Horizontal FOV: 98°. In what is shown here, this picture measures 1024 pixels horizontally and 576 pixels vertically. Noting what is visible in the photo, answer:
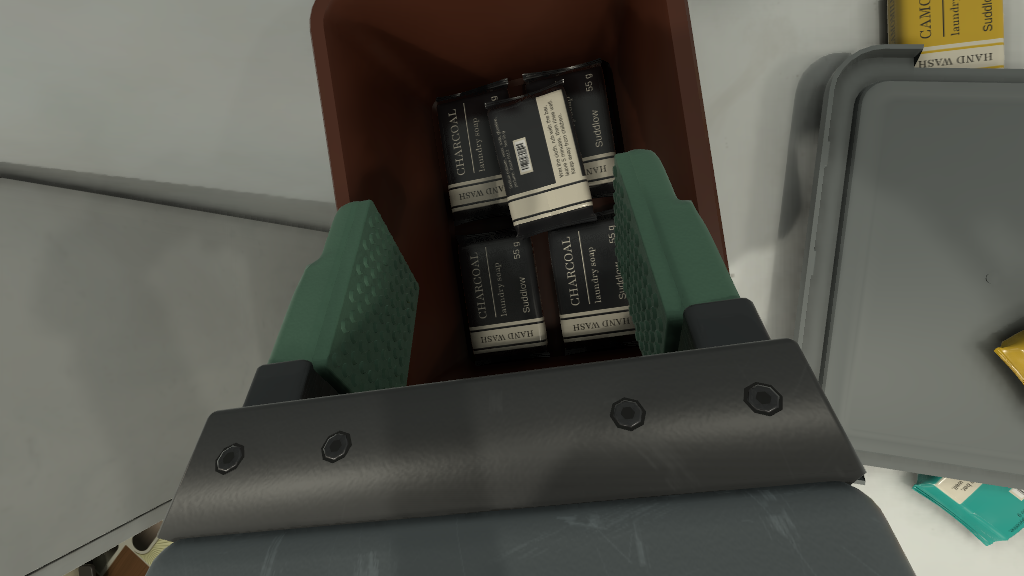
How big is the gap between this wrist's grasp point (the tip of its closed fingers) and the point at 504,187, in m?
0.15

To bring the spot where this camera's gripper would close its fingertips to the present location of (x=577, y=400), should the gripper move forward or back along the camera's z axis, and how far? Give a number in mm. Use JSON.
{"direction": "back", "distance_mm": 66}

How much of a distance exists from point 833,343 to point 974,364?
0.07m

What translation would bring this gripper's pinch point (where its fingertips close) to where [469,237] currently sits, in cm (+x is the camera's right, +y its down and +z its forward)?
(-2.6, -1.6, 16.4)

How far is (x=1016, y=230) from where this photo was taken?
0.758ft

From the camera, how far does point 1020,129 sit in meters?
0.23

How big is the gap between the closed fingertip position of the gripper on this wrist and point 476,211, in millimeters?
165

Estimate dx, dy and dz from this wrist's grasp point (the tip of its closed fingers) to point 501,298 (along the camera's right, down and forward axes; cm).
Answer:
(-0.4, 2.4, 15.6)

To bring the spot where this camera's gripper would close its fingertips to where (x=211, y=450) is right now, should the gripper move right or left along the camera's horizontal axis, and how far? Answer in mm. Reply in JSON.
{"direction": "left", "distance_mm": 45}

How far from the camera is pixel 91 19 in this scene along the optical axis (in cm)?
25.6

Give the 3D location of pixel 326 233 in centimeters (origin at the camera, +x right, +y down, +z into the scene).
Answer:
(-41.1, -12.1, 98.7)

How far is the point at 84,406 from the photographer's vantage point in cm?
49.0

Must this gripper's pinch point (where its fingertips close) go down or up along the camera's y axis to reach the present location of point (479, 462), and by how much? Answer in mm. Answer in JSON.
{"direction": "down", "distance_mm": 41}

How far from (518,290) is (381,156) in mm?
113

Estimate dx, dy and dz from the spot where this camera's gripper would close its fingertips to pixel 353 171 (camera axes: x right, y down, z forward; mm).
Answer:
(-74, -39, 84)

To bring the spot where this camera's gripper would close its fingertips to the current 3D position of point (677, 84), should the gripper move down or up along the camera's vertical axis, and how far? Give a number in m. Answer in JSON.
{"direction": "up", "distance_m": 0.066}

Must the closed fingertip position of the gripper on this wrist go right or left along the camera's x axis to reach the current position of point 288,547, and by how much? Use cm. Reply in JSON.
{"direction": "left", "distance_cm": 2.7}

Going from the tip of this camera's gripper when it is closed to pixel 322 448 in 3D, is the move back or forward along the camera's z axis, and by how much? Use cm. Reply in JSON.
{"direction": "back", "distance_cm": 6.3}

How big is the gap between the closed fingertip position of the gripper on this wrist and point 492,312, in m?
0.16

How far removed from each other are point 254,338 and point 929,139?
0.84 meters
